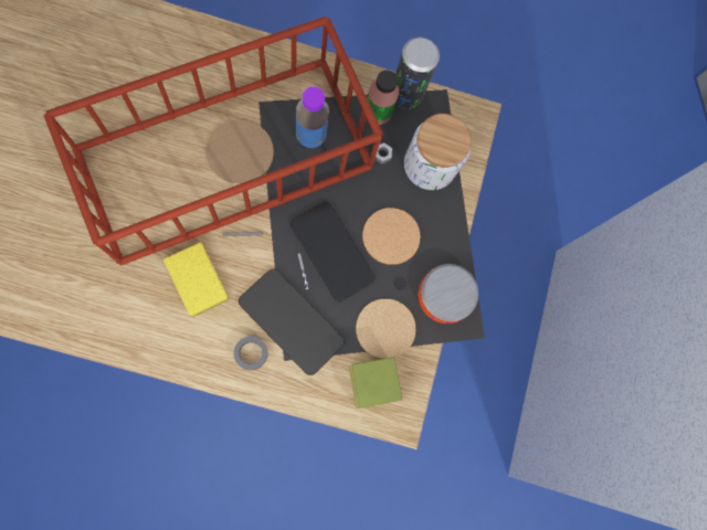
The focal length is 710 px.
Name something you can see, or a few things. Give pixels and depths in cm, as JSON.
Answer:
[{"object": "bottle", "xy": [383, 95], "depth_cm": 101.5}, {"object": "phone", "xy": [292, 321], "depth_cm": 102.4}, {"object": "block", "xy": [375, 382], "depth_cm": 96.6}, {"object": "coaster", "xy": [386, 328], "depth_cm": 103.8}]

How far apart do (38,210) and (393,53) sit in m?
1.127

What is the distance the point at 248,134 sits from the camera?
107.9 cm

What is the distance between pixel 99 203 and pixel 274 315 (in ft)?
0.980

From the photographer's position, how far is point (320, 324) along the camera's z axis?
1.027 m

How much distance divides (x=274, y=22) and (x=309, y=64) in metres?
0.847

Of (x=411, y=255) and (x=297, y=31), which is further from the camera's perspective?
(x=411, y=255)

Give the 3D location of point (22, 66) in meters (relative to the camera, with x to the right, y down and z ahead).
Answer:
(-0.495, -0.297, 1.075)

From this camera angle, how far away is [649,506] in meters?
1.027

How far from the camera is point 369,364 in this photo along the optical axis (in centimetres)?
97.0

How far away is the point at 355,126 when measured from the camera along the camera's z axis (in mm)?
1088

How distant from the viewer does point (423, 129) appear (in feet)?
3.247

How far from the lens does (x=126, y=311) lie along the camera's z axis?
1.016 metres

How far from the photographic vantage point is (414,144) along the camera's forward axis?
3.294 feet

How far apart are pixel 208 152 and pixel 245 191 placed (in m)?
0.164

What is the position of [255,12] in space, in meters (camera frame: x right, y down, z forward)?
(-0.257, -0.665, 1.870)

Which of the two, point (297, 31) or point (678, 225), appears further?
point (678, 225)
